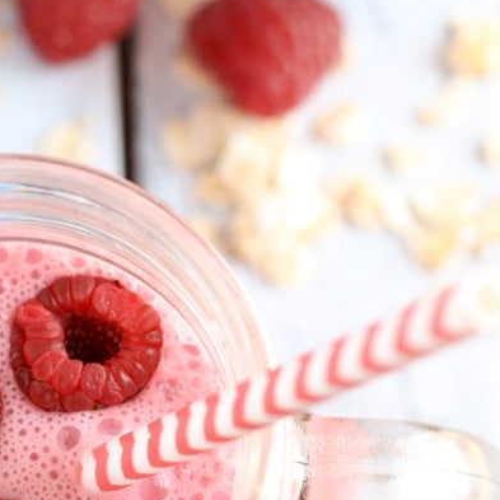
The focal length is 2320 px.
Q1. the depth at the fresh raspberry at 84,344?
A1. Approx. 31.5 cm.

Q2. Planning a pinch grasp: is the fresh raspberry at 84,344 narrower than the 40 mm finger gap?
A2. Yes.

